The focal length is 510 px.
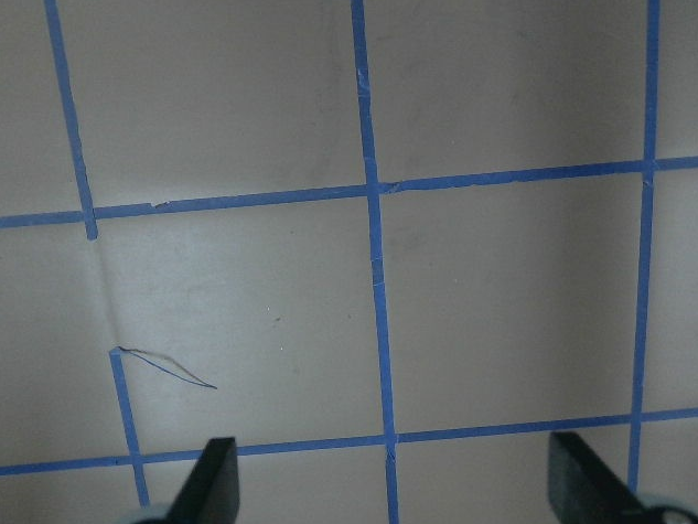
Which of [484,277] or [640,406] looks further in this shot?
[640,406]

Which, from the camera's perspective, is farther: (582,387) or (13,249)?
(582,387)

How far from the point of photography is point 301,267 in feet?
1.504

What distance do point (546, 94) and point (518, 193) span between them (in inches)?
3.32

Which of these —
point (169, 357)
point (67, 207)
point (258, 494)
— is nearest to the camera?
point (67, 207)

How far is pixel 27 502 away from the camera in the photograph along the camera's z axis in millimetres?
510

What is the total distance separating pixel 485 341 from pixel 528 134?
0.619 feet

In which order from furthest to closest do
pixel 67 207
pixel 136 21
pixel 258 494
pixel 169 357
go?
pixel 258 494, pixel 169 357, pixel 67 207, pixel 136 21

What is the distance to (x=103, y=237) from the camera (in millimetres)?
451

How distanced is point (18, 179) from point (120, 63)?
0.442 ft

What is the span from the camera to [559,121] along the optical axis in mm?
432

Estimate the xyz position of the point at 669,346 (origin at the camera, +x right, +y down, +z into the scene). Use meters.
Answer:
(0.301, 0.080, 0.479)

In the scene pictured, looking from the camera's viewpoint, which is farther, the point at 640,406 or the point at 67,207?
the point at 640,406

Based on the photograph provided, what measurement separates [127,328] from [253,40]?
0.276 m

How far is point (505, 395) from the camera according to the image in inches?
19.23

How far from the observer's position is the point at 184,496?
0.373ft

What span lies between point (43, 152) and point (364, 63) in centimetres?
28.0

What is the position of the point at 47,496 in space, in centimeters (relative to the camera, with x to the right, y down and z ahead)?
(-29.9, 23.4, 50.8)

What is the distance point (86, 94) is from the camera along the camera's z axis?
424 mm

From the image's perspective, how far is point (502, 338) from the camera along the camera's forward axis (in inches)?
18.71

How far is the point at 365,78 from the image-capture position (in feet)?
1.388

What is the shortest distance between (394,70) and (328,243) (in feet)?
0.509

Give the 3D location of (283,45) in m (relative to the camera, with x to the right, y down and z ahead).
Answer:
(-0.053, -0.176, 0.416)
